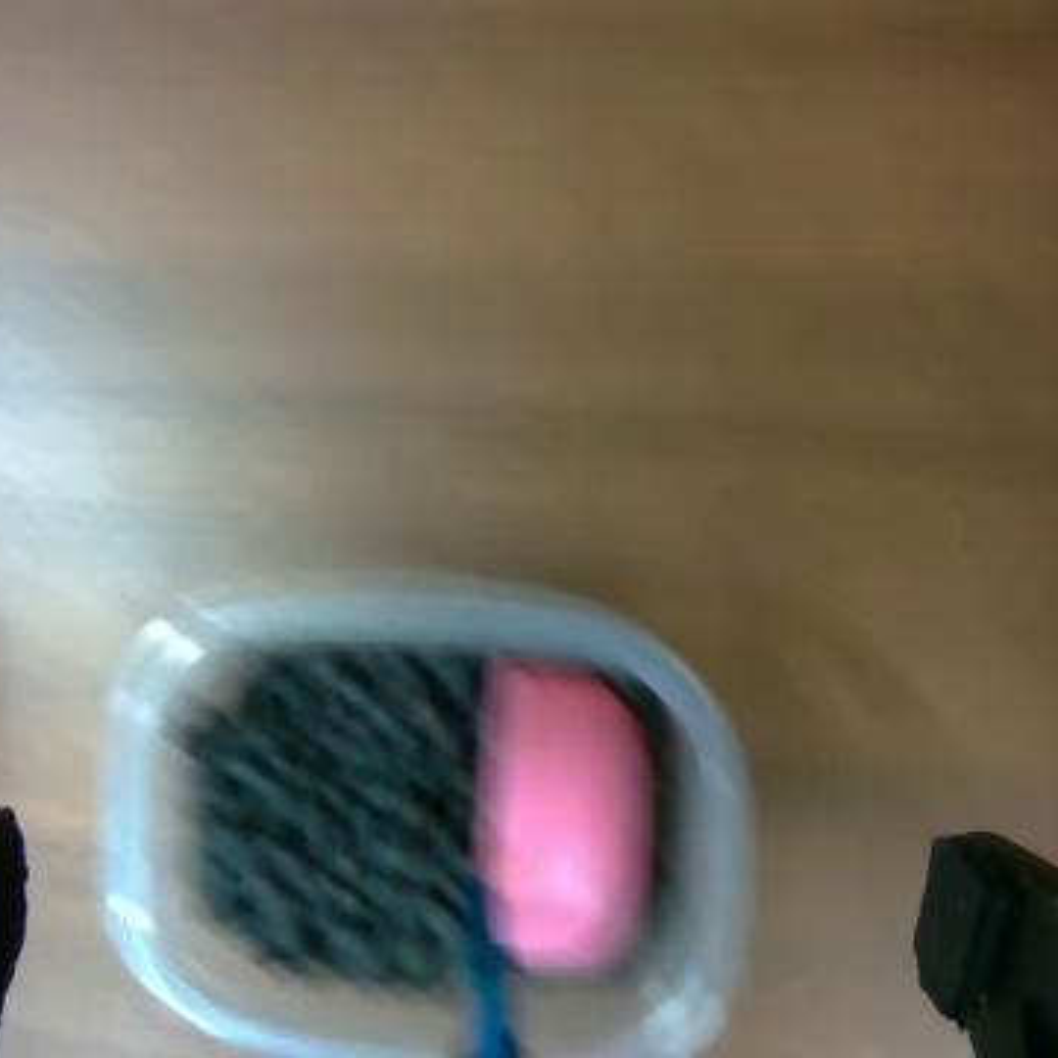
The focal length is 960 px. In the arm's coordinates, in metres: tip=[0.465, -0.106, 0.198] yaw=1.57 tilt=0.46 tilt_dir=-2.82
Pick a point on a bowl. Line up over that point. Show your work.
Bowl: at (650, 1015)
Where the gripper would land: (581, 674)
Gap right in the picture ≈ 0.017 m
Gap up in the picture ≈ -0.082 m
Picture right, in the arm's axes = (cos(yaw), sin(yaw)) = (cos(1.57), sin(1.57)) = (0.001, 1.000)
Picture up, in the arm's axes = (-sin(yaw), cos(yaw)) = (-1.000, 0.001)
Move = gap right × picture right + gap up × picture up = 0.017 × (0.001, 1.000) + (-0.082) × (-1.000, 0.001) = (0.082, 0.017) m
Target = tip + move = (0.465, -0.106) + (0.082, 0.017) = (0.547, -0.089) m
Length of the move = √(0.082² + 0.017²) = 0.084 m
Lined up to begin with (within 0.02 m)? 0.084 ≥ 0.02, so no
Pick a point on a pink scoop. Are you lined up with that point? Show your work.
Pink scoop: at (565, 777)
Where the gripper would land: (581, 674)
Gap right in the picture ≈ -0.003 m
Gap up in the picture ≈ -0.021 m
Picture right, in the arm's axes = (cos(yaw), sin(yaw)) = (cos(1.57), sin(1.57)) = (0.001, 1.000)
Picture up, in the arm's axes = (-sin(yaw), cos(yaw)) = (-1.000, 0.001)
Move = gap right × picture right + gap up × picture up = -0.003 × (0.001, 1.000) + (-0.021) × (-1.000, 0.001) = (0.021, -0.003) m
Target = tip + move = (0.465, -0.106) + (0.021, -0.003) = (0.486, -0.109) m
Length of the move = √(0.021² + (-0.003)²) = 0.021 m
Lined up (within 0.02 m)? 0.021 ≥ 0.02, so no
